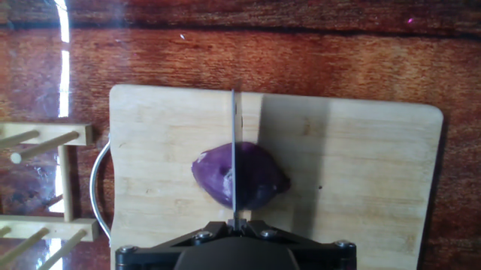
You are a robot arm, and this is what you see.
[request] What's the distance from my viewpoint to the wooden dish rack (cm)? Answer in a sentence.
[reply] The estimated depth of the wooden dish rack from the camera is 36.2 cm.
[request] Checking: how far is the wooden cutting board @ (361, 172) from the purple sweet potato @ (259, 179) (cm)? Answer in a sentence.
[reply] The 3D distance between the wooden cutting board @ (361, 172) and the purple sweet potato @ (259, 179) comes to 10.8 cm.
